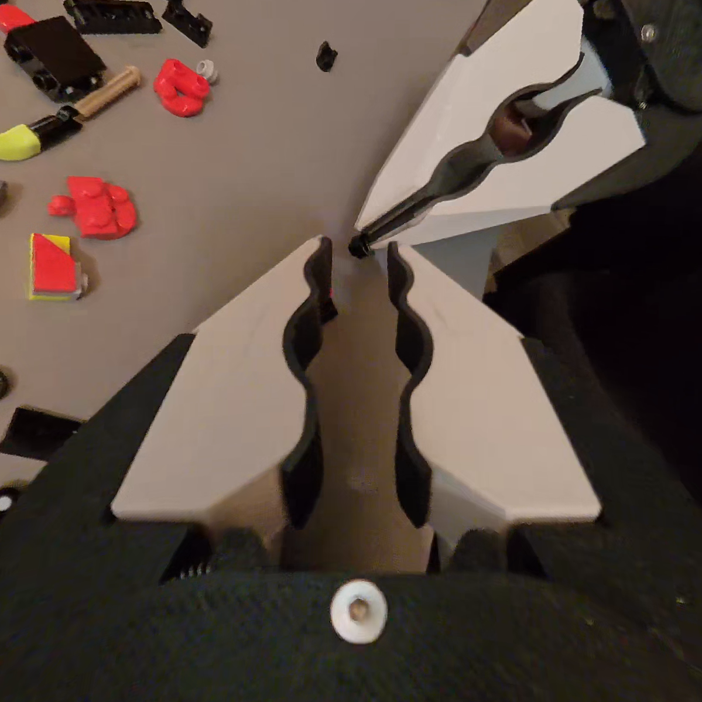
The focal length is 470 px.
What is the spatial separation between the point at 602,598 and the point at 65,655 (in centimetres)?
5.8

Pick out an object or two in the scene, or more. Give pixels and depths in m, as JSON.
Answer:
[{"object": "red rounded plate", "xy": [100, 206], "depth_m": 0.123}, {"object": "red-and-yellow sloped block", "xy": [51, 267], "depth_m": 0.111}]

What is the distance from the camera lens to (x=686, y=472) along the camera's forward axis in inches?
7.68

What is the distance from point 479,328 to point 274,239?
10.0 cm

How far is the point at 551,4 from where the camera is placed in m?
0.13

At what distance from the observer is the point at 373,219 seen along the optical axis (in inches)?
6.02

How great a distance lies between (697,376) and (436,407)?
19.5 centimetres

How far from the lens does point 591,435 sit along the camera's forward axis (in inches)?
2.99

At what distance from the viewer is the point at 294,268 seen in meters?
0.12

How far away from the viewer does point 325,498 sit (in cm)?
16.9

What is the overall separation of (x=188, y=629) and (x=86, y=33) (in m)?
0.16

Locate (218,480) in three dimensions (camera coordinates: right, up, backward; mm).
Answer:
(-19, -18, -71)

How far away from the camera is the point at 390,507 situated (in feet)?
0.62

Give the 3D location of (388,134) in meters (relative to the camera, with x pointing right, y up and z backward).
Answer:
(0.021, 0.117, -0.237)

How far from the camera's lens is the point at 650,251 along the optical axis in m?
0.31
